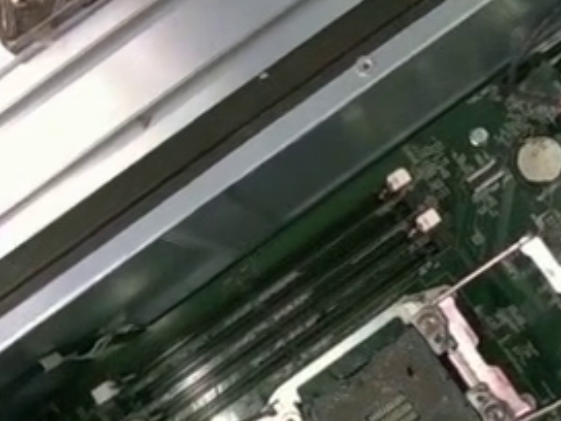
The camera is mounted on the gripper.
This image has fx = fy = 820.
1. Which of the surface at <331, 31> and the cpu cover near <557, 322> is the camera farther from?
cpu cover near <557, 322>
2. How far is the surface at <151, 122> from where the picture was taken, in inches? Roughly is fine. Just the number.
15
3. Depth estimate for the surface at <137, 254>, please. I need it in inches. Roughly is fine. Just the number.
8
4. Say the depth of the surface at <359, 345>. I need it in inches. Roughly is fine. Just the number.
13
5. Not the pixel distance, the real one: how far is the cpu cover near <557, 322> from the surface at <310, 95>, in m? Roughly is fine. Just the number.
0.18
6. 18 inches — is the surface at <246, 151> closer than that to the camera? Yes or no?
Yes
